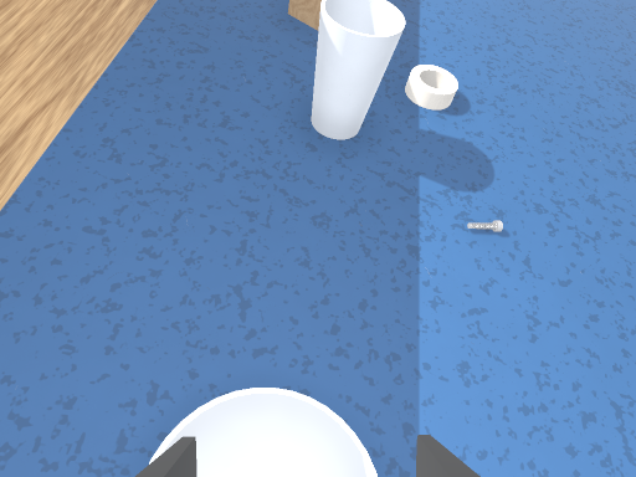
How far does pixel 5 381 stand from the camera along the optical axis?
10.19 inches

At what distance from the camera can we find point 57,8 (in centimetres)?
60.0

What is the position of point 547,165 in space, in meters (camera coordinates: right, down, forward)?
(0.225, -0.071, 0.459)

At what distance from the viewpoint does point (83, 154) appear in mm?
366

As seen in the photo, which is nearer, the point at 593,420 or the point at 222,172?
the point at 593,420

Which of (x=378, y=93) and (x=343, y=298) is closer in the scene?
(x=343, y=298)

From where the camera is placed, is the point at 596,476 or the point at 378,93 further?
the point at 378,93

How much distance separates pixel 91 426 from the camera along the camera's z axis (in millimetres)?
253

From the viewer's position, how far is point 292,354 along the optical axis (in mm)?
297

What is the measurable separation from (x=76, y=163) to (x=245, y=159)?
129 millimetres

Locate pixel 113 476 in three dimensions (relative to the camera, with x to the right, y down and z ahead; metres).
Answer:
(-0.105, 0.123, 0.241)

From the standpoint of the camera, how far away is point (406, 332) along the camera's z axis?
321mm

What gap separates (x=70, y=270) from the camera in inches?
12.03

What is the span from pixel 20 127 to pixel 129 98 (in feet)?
0.850

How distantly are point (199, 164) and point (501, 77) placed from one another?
1.221 feet

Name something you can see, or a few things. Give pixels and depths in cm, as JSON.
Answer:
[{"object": "bolt", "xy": [495, 225], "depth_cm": 38.8}, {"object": "cup", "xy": [352, 61], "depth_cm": 35.7}]

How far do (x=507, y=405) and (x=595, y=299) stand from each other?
0.131 m

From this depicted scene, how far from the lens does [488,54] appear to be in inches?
22.52
